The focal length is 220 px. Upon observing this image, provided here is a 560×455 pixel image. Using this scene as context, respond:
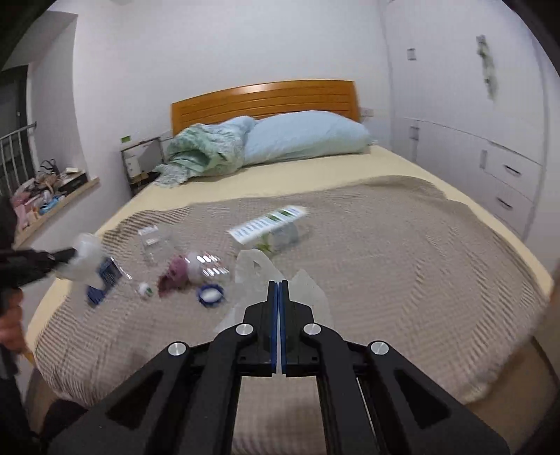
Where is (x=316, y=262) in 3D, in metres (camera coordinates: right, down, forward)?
(0.087, 0.066, 0.466)

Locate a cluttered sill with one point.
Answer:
[46,196]

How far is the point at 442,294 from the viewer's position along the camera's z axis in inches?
12.61

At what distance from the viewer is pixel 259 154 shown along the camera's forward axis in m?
1.220

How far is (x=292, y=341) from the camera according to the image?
0.079 meters

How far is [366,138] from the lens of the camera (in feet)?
4.020

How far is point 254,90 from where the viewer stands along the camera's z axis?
1.591 meters

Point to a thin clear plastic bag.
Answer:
(250, 266)

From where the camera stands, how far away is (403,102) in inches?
58.56

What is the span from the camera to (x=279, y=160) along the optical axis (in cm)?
126.7

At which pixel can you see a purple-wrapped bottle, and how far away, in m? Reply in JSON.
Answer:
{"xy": [189, 270], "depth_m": 0.416}

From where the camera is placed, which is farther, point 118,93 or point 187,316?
point 118,93

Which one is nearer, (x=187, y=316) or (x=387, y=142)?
(x=187, y=316)

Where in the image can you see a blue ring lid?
(210, 294)

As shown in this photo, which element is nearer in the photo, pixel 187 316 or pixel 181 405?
pixel 181 405

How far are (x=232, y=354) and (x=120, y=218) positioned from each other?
3.570 ft

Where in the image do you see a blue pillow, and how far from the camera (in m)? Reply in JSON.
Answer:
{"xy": [305, 137], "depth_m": 1.208}

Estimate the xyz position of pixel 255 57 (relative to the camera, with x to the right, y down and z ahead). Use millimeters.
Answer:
(-203, -1592, 1459)

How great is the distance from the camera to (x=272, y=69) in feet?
5.043

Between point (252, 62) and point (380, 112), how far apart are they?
4.432 feet

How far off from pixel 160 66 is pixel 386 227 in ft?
7.500

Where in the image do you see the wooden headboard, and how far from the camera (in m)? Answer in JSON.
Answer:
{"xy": [266, 98], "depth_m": 1.626}

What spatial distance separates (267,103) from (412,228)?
165.9 cm
